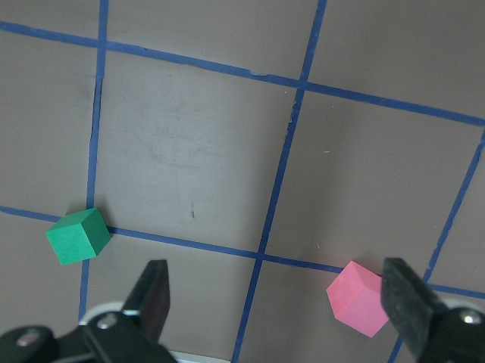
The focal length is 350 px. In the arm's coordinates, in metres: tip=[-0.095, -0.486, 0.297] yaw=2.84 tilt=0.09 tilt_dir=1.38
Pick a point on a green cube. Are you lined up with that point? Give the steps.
Green cube: at (78, 237)
Spot straight below the gripper: (260, 142)
Error right in the picture ≈ -0.226 m
Error up in the picture ≈ -0.105 m
Picture right, in the arm's axes = (cos(yaw), sin(yaw)) = (cos(2.84), sin(2.84)) = (-0.955, 0.297)
Picture up, in the arm's axes = (-sin(yaw), cos(yaw)) = (-0.297, -0.955)
Move = error right * picture right + error up * picture up = -0.226 * (-0.955, 0.297) + (-0.105) * (-0.297, -0.955) = (0.247, 0.033) m
Goal = tip + move = (-0.095, -0.486) + (0.247, 0.033) = (0.152, -0.453) m
Length of the move = sqrt(0.247^2 + 0.033^2) = 0.249 m
Lined up (within 0.02 m)? 0.249 >= 0.02, so no
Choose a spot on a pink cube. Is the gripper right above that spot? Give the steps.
Pink cube: at (354, 293)
Spot straight below the gripper: (260, 142)
Error right in the picture ≈ 0.116 m
Error up in the picture ≈ -0.188 m
Picture right, in the arm's axes = (cos(yaw), sin(yaw)) = (cos(2.84), sin(2.84)) = (-0.955, 0.297)
Picture up, in the arm's axes = (-sin(yaw), cos(yaw)) = (-0.297, -0.955)
Move = error right * picture right + error up * picture up = 0.116 * (-0.955, 0.297) + (-0.188) * (-0.297, -0.955) = (-0.055, 0.214) m
Goal = tip + move = (-0.095, -0.486) + (-0.055, 0.214) = (-0.150, -0.272) m
Length of the move = sqrt((-0.055)^2 + 0.214^2) = 0.221 m
Lined up (within 0.02 m)? 0.221 >= 0.02, so no
